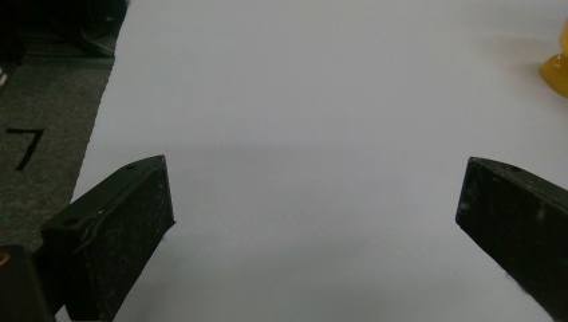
**If you stretched a string from the point at column 307, row 32 straight to the point at column 249, row 153, how long would it be in centimetres?**
About 14.7 centimetres, straight-line.

**What's the camera's distance to the point at column 415, row 211 in centimetres?**
The point at column 415, row 211 sits about 15.6 centimetres away.

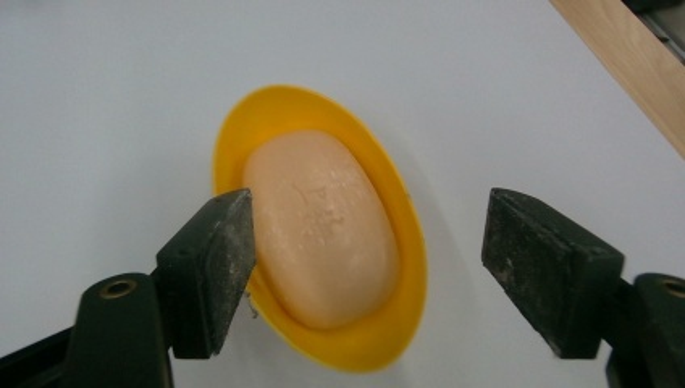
**If you stretched a string from the point at column 587, row 104 straight to the point at column 351, row 257, how long would it be in centimetres?**
About 20.7 centimetres, straight-line.

**What's the camera's distance to the point at column 587, row 104 in centimetres?**
The point at column 587, row 104 sits about 23.9 centimetres away.

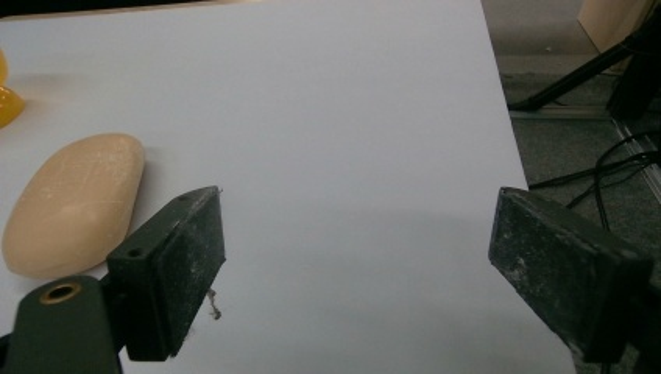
**If you stretched a string from the point at column 78, row 225 straight to the point at column 282, row 167, how long would it be in centimetres?**
About 9.5 centimetres, straight-line.

**What's the camera's distance to the point at column 309, row 278 in centimetres?**
The point at column 309, row 278 sits about 13.4 centimetres away.

